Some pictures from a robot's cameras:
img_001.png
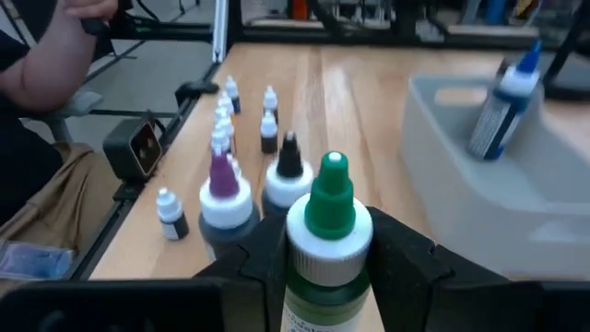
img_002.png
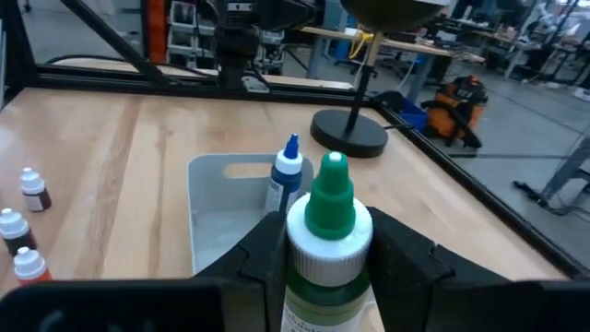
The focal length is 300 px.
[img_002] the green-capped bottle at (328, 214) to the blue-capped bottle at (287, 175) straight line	9.0 inches.
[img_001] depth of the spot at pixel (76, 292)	1.4 inches.
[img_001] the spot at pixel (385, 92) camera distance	18.5 inches.
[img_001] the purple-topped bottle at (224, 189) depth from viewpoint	6.0 inches.
